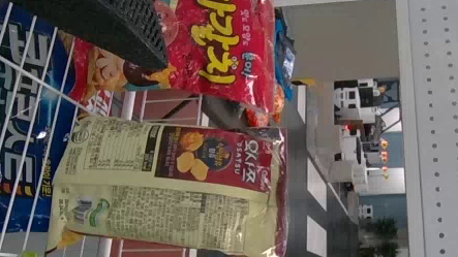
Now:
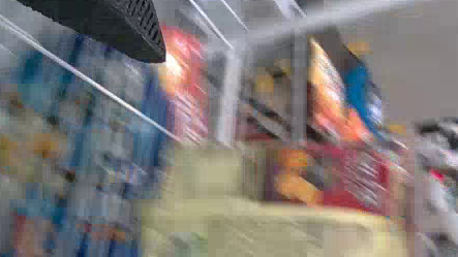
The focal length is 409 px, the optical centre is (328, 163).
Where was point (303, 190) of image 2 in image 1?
[197, 168]
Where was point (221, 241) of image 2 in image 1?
[123, 205]
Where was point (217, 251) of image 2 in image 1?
[119, 213]
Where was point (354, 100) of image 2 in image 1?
hidden
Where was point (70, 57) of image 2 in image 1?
out of view
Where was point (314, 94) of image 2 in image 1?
hidden
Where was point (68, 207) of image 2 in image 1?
out of view
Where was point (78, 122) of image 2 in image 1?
out of view
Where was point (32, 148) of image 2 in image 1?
out of view
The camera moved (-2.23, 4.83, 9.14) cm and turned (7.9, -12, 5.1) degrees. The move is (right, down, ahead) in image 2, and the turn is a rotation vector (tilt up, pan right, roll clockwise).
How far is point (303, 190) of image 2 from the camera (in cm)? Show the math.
In image 1: (197, 168)
Lens distortion: small
Corrected for the turn = (197, 168) rotated by (-7.9, 12, -5.1) degrees = (289, 231)
Shift in y = 231 - 190 = 41 px
Pixels from centre = 231 - 163 = 68 px
Depth = (focal length · move down - pixels from centre · move ahead) / shift = (409 · 4.83 - 68 · 9.14) / 41 = (1975.47 - 621.52) / 41 = 1353.95 / 41 = 33.0 cm
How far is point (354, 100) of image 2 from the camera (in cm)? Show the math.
In image 1: hidden, so can't triangulate
Depth by eye ≈ 162.9 cm
